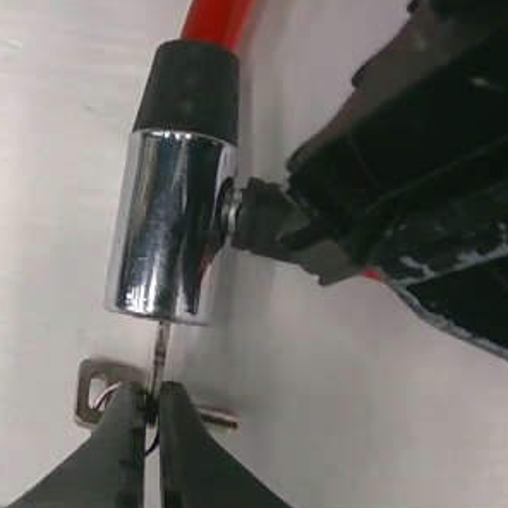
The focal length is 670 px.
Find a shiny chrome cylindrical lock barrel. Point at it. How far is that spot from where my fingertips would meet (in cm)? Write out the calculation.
Where the fingertips would meet: at (155, 396), depth ≈ 14.9 cm
Shiny chrome cylindrical lock barrel: at (181, 165), depth ≈ 13.0 cm
Forward = object depth - fingertip depth = 13.0 - 14.9 = -1.9 cm
Right of the fingertips ≈ 0.5 cm
Down from the fingertips ≈ -4.7 cm
Straight-line distance = √(forward² + right² + down²) = √((-1.9)² + 0.5² + (-4.7)²) = 5.1 cm
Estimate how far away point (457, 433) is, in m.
0.171
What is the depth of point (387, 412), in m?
0.170
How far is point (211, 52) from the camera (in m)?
0.133
